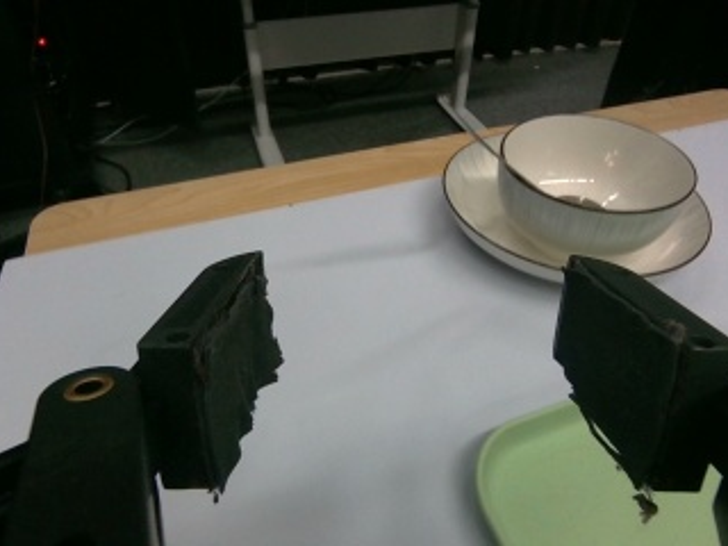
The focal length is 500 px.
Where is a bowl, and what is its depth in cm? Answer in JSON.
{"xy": [597, 178], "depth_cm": 34.4}
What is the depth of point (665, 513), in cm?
21.3
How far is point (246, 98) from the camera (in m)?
2.020
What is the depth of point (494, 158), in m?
0.405
